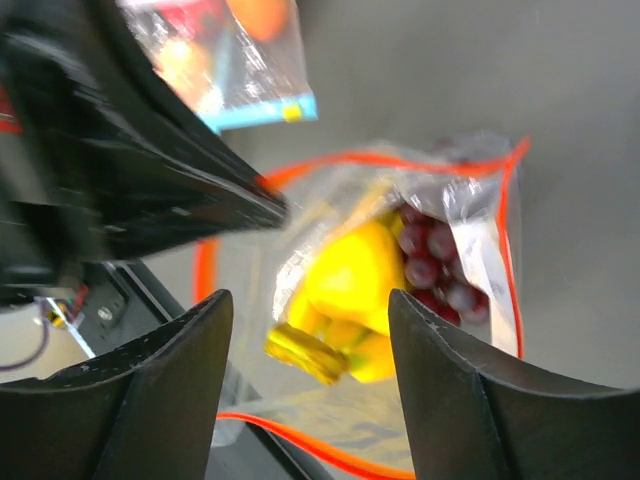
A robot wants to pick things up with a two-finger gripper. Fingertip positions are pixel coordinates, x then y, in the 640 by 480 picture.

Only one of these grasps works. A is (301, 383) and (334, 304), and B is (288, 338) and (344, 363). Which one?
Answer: A

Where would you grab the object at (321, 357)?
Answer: [[267, 323], [371, 370]]

